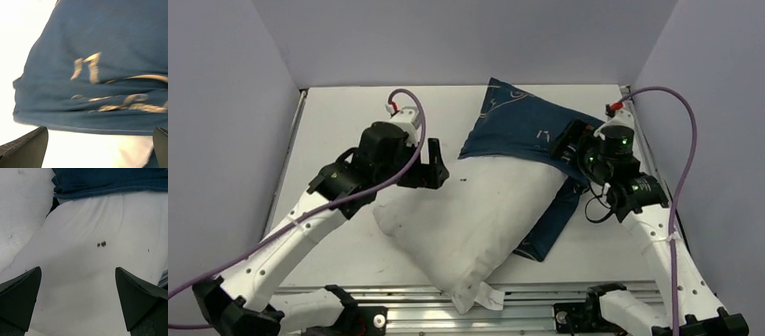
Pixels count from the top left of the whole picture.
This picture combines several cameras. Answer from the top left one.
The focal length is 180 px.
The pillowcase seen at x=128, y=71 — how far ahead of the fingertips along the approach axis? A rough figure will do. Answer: ~6 centimeters
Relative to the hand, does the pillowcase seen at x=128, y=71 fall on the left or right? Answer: right
